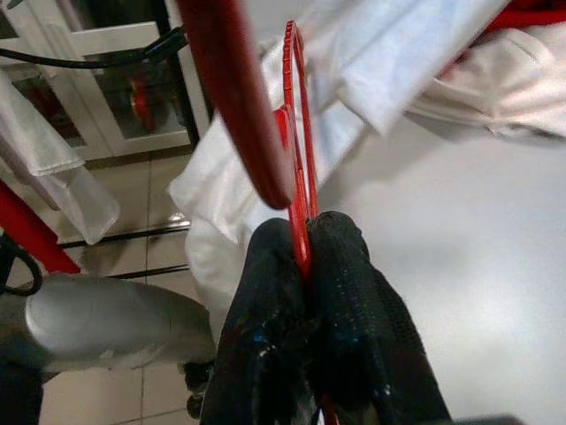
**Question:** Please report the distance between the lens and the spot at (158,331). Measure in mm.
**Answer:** 478 mm

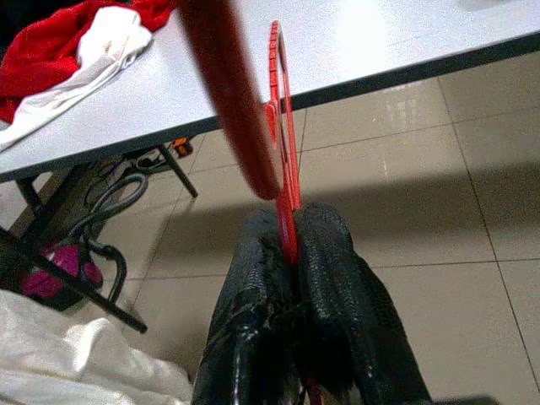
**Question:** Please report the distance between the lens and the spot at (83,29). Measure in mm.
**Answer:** 572 mm

